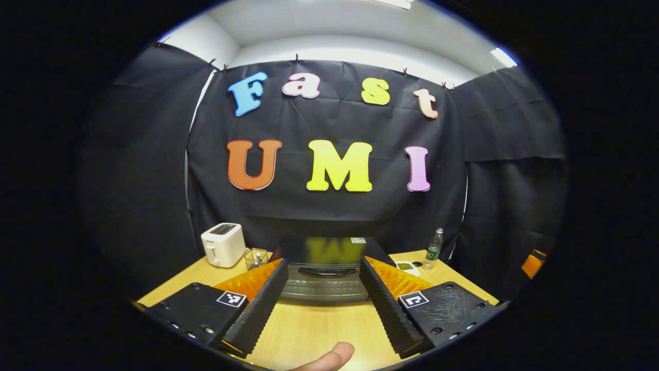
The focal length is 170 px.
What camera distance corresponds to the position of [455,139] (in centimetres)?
83.2

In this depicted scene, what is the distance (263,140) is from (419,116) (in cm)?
99.5

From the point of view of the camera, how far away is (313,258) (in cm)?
39.6

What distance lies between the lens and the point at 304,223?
85.2cm

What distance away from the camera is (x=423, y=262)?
22.75 inches

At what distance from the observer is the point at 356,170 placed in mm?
861

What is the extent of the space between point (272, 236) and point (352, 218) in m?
0.457

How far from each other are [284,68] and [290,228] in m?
1.188

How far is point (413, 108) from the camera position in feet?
2.815

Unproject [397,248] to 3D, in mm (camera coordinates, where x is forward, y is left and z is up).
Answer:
(871, -420, -397)

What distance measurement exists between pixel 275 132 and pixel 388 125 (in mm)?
656

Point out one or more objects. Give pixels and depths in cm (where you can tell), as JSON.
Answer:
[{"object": "electric oven", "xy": [324, 268], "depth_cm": 34.5}, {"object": "white toaster", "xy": [222, 243], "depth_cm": 50.3}, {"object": "small wire basket", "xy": [256, 257]}, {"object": "counter", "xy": [319, 330]}]

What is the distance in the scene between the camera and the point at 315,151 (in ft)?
2.775

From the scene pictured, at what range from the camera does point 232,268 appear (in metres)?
0.520

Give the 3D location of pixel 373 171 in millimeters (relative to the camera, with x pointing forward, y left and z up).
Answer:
(865, -251, 112)
